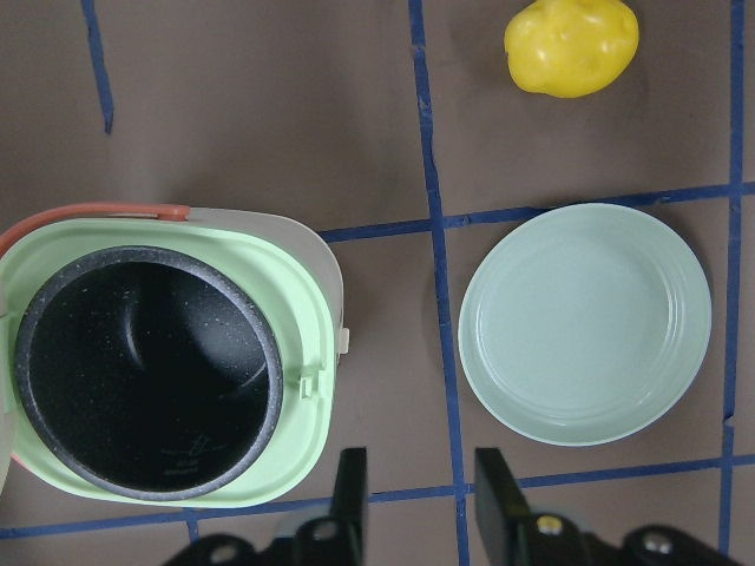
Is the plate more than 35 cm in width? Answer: No.
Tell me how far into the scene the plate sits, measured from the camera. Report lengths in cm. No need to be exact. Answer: Approx. 45 cm.
